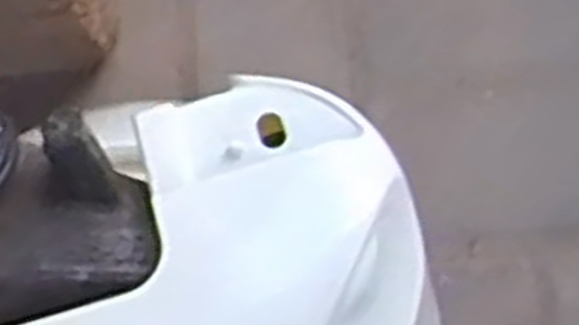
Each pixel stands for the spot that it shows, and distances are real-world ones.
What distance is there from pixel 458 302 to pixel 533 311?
0.042 meters

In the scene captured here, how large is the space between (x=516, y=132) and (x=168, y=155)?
1.301 feet

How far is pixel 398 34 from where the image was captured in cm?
66.9

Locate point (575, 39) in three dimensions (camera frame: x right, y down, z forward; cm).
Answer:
(16.4, -7.1, 65.7)

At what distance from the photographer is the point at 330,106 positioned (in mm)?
285

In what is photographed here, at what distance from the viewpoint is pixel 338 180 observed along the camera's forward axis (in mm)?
274

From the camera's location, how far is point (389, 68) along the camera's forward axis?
2.175 ft

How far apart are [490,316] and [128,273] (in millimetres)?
392

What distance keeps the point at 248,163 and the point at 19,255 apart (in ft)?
0.189

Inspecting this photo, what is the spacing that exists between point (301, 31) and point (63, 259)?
421 mm

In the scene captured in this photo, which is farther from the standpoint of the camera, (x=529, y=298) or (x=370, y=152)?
(x=529, y=298)

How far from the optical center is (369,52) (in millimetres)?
668

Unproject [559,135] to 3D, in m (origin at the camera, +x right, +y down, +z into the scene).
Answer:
(0.152, -0.015, 0.641)

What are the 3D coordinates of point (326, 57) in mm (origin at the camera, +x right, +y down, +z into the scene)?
(22, -61, 671)

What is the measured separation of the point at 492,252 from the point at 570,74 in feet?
0.373

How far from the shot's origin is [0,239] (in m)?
0.275

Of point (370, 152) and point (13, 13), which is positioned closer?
point (370, 152)

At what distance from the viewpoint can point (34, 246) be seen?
0.274 meters

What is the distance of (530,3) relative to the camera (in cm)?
66.5

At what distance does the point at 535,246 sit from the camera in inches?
24.63
